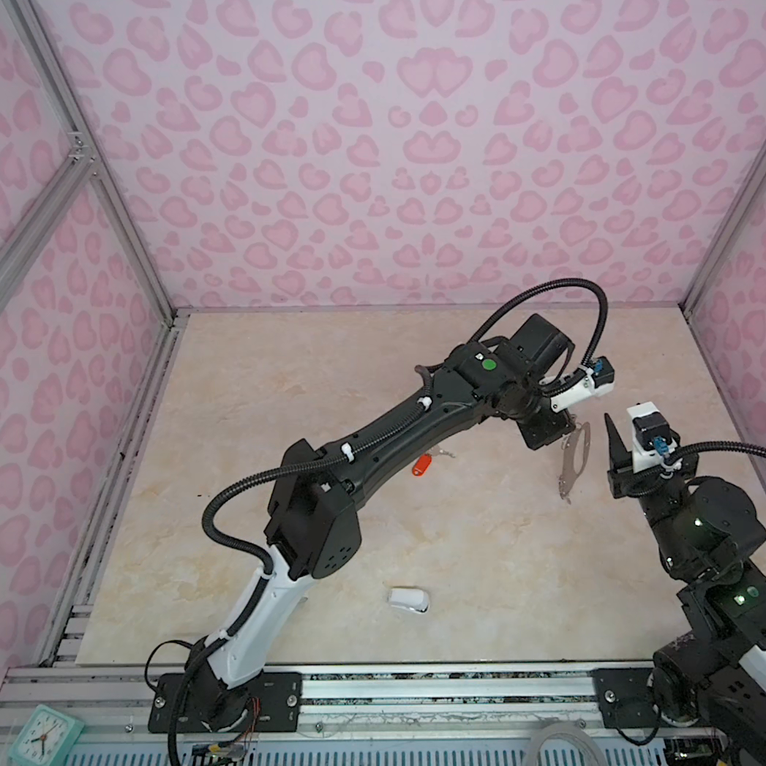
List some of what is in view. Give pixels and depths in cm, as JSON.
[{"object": "diagonal aluminium frame bar", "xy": [60, 190], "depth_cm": 85.5}]
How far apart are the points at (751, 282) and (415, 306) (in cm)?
66.9
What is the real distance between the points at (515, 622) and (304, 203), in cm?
81.6
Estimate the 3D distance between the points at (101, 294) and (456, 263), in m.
0.697
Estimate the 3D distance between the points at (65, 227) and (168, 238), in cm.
20.9
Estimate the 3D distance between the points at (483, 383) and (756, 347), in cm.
75.8
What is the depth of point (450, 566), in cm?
87.1
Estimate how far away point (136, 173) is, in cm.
99.9
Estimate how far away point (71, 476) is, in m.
0.938
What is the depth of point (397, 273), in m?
1.188
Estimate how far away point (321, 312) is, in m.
1.243
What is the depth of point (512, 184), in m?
1.032
